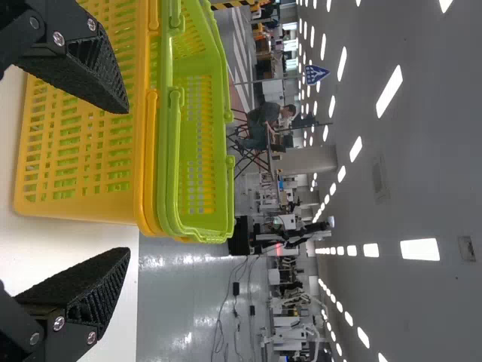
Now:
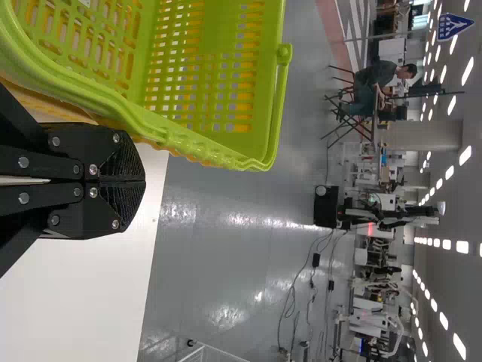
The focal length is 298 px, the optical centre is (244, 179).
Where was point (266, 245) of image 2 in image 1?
[189, 284]
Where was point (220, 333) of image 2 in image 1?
out of view
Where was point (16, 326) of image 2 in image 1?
out of view
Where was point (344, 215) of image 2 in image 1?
[255, 241]
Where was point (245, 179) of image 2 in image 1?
hidden
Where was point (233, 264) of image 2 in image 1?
[162, 310]
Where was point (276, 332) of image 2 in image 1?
out of view
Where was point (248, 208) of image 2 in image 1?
[170, 251]
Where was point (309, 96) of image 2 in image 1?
hidden
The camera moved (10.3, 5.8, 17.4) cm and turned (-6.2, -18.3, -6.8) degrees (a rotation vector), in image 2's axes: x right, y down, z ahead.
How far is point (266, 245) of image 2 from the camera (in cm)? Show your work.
In image 1: (189, 284)
Lens distortion: small
Without the rotation = (189, 284) rotated by (6.2, 18.3, 6.8) degrees = (275, 246)
Shift in x = 275 - 266 = 9 px, too small to triangulate
Depth ≈ 273.3 cm
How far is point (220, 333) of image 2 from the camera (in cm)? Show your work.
In image 1: out of view, so can't triangulate
Depth ≈ 209.1 cm
